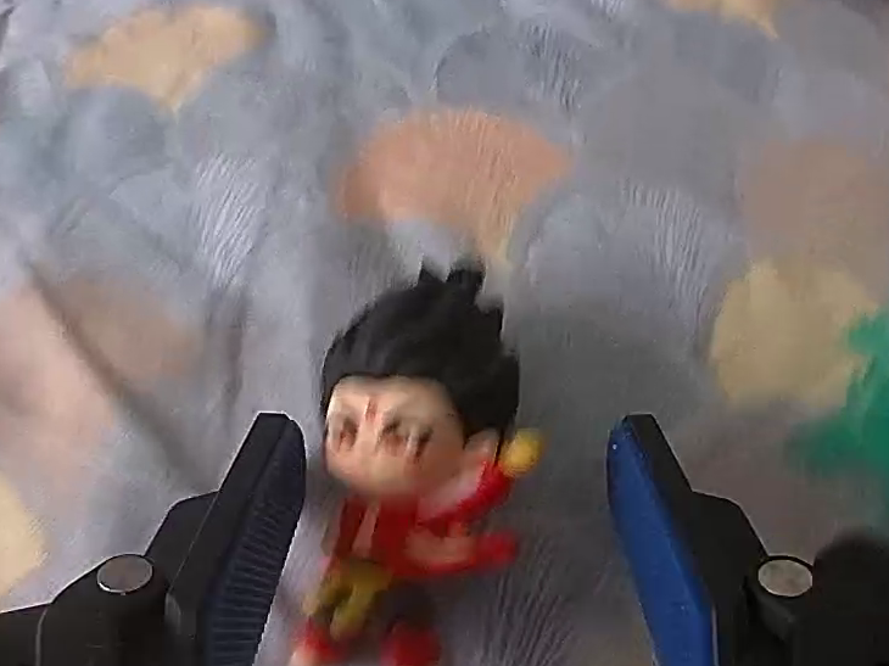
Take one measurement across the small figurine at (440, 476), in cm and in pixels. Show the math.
True size ≈ 3.0 cm
Endpoints: (323, 464), (515, 485)
Apparent size = √((515 - 323)² + (485 - 464)²) = 193 px
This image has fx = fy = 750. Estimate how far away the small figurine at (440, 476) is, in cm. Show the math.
Distance from the camera = focal length × true size / apparent size = 750 × 3.0 / 193 = 11.7 cm
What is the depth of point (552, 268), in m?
0.161
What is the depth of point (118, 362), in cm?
13.5
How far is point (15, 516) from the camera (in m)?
0.112
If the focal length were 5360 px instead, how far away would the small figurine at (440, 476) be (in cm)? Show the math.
Distance from the camera = focal length × true size / apparent size = 5360 × 3.0 / 193 = 83.3 cm
